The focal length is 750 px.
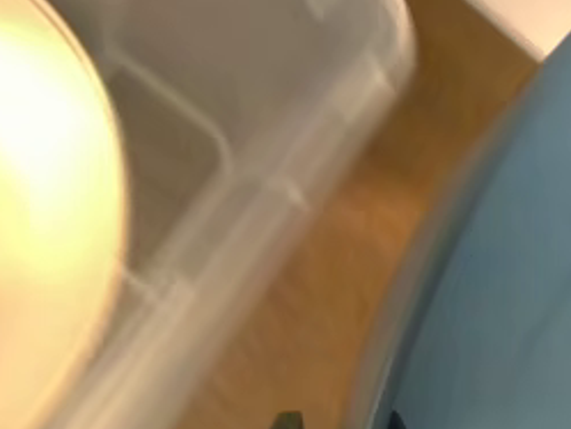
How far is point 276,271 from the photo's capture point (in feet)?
1.07

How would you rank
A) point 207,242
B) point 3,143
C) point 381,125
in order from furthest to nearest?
point 381,125
point 207,242
point 3,143

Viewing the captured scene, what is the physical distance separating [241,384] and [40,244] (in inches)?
3.99

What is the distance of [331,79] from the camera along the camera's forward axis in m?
0.36

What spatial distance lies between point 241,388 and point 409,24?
20.1 cm

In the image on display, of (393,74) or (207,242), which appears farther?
(393,74)

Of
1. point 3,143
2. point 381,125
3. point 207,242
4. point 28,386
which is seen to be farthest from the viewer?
point 381,125

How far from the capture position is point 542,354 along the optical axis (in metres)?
0.11

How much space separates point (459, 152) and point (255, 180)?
0.11 meters

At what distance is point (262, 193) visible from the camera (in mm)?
333

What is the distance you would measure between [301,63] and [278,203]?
0.231 feet

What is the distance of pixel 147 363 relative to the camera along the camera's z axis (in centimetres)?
30.1

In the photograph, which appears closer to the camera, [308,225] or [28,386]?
[28,386]

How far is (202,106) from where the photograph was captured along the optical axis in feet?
1.08

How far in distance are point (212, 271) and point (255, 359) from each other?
0.04 m

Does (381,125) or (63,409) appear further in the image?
(381,125)

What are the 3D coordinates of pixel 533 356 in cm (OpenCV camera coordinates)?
(3.8, 2.2, 11.4)

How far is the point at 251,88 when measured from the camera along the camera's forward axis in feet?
1.12

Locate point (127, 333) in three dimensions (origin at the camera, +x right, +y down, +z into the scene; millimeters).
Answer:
(-62, 47, 301)

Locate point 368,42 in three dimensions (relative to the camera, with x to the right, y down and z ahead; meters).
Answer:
(0.042, -0.086, 0.369)

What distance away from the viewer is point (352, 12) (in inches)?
14.53

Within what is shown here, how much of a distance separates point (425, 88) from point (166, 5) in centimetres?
13.5

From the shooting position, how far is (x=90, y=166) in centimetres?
25.9
